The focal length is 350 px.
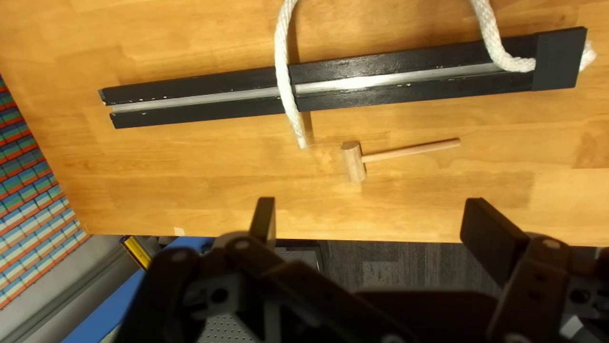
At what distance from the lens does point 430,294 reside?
9.5 centimetres

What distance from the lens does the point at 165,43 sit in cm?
55.8

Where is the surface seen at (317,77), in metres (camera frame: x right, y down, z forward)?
(0.015, -0.131, 0.481)

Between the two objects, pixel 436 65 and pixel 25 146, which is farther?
pixel 25 146

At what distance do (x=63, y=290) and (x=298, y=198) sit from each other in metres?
0.99

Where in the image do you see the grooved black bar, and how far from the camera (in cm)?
[381,66], 45.8 cm

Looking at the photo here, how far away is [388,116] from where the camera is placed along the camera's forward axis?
54.4 cm

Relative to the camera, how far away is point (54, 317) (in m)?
1.12

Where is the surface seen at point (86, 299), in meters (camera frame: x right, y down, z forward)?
(-0.765, 0.440, 1.219)

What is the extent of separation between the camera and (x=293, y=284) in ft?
0.29

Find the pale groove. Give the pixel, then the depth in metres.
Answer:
[342,85], 0.480 metres

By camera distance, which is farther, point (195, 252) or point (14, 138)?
point (14, 138)

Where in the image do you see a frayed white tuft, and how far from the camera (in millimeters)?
[588, 53], 405 millimeters

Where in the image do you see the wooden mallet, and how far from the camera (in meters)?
[354, 161], 0.562 meters

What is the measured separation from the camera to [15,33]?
1.982ft

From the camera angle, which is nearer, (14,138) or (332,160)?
(332,160)

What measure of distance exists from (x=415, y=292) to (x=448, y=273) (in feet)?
5.44

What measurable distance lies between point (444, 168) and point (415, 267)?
45.42 inches

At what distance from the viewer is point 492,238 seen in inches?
5.34

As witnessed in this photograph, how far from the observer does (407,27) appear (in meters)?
0.48

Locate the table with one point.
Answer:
(190,190)

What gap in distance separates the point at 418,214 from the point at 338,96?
0.888 ft
